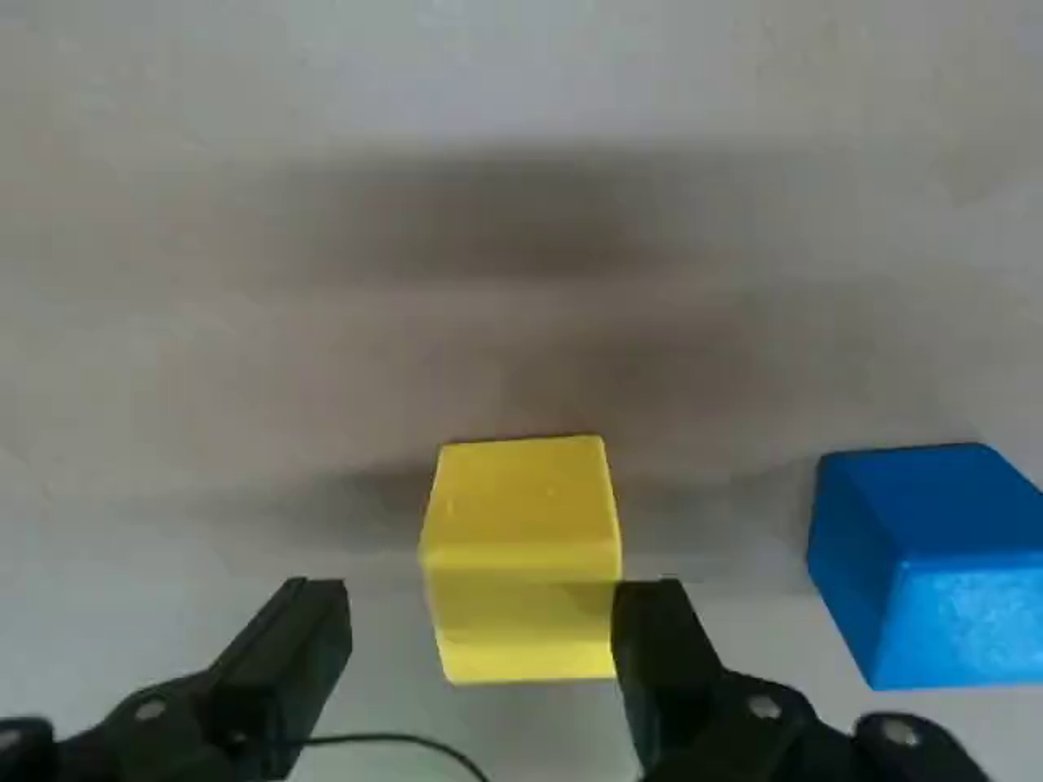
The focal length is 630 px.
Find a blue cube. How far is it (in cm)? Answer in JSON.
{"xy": [929, 556], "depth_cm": 15.1}
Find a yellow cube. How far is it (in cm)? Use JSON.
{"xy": [522, 546], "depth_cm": 14.7}
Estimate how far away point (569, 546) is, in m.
0.145
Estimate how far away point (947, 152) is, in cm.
15.2
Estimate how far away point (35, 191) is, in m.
0.158
